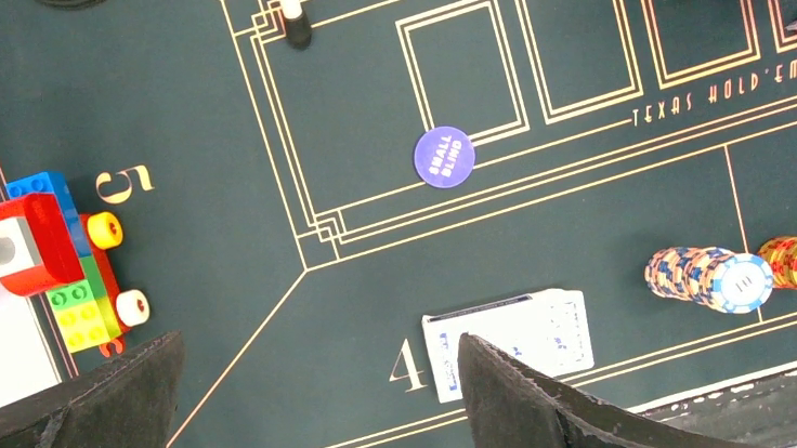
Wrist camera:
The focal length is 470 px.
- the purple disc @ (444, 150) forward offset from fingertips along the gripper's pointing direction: 225 millimeters
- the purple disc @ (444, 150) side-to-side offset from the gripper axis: 86 millimeters to the right
